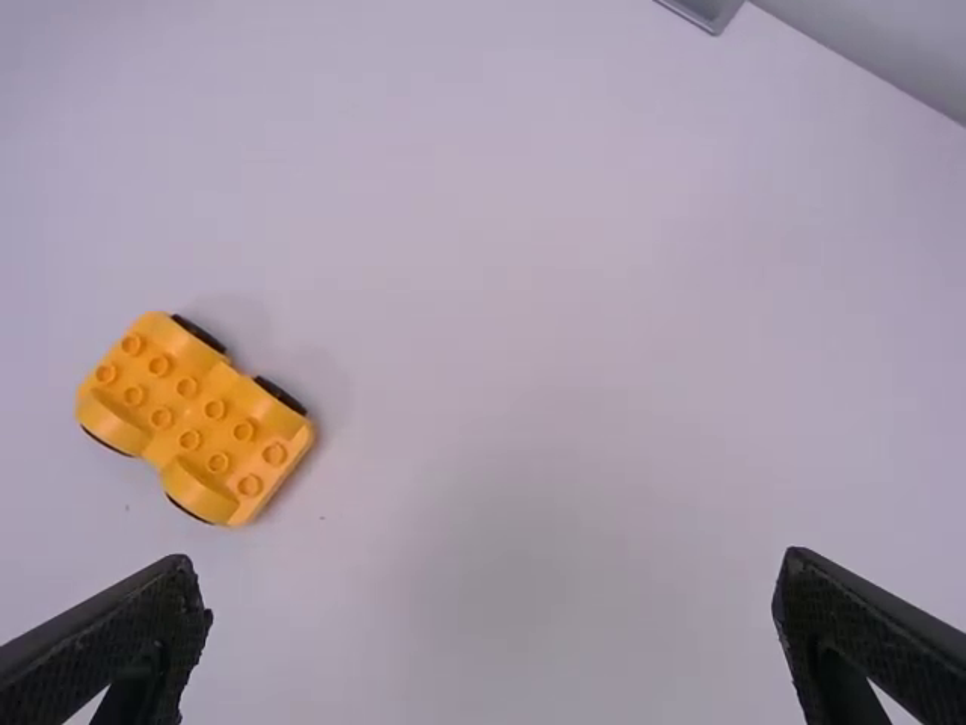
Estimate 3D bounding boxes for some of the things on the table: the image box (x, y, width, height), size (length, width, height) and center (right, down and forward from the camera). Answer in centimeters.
yellow toy car base: [75, 313, 239, 213], [9.4, 5.9, 3.0], [-12.2, 2.3, 25.4] cm

